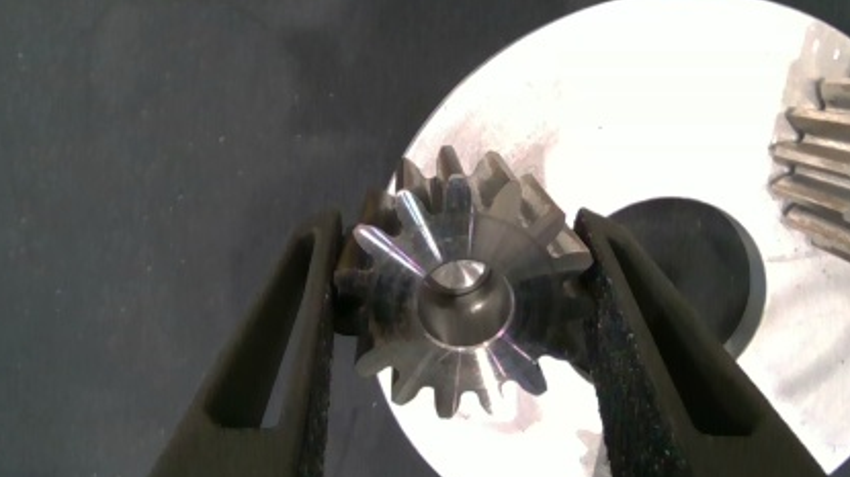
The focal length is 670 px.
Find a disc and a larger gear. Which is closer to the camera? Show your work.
Disc: at (629, 105), depth ≈ 14.9 cm
Larger gear: at (465, 285), depth ≈ 11.2 cm
Compare the depths: 11.2 < 14.9
Answer: larger gear
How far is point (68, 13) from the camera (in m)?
0.149
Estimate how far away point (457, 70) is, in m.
0.153
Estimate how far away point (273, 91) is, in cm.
15.4
